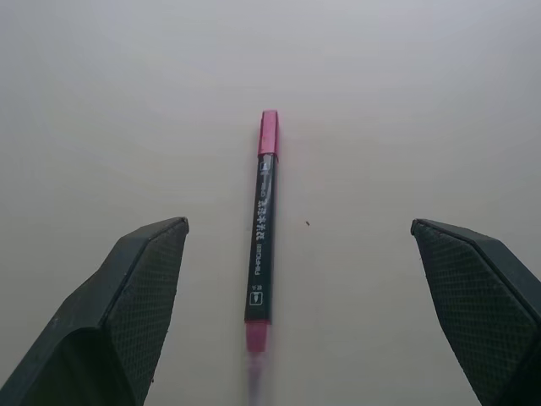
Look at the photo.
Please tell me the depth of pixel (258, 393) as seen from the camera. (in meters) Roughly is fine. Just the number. 0.13
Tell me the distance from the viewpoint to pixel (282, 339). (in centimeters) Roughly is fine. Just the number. 14
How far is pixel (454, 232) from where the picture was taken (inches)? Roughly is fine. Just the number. 3
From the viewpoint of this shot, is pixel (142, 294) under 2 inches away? no
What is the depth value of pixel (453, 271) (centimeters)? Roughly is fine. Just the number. 8
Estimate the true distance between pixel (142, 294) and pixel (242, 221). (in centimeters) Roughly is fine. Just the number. 9
